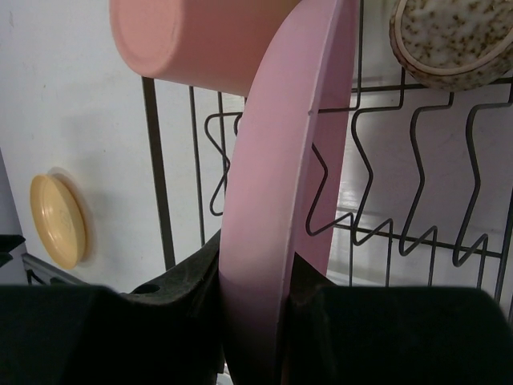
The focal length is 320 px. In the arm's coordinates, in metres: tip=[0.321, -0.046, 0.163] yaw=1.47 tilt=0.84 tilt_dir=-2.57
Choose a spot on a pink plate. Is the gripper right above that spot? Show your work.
Pink plate: at (305, 71)
Going straight down, the gripper lands at: (329, 191)
Offset right in the picture ≈ 0.046 m (measured parallel to the ground, though from here the point appears left of the landing spot)
Offset up in the picture ≈ 0.065 m
Picture right, in the arm's axes = (cos(yaw), sin(yaw)) = (cos(1.47), sin(1.47)) = (0.101, 0.995)
Picture up, in the arm's axes = (-sin(yaw), cos(yaw)) = (-0.995, 0.101)
Move = offset right * picture right + offset up * picture up = 0.046 * (0.101, 0.995) + 0.065 * (-0.995, 0.101) = (-0.060, 0.052) m
Target = tip + move = (0.321, -0.046) + (-0.060, 0.052) = (0.261, 0.006) m
Distance to move = sqrt((-0.060)^2 + 0.052^2) = 0.079 m
Lined up (within 0.02 m)? 0.079 >= 0.02, so no
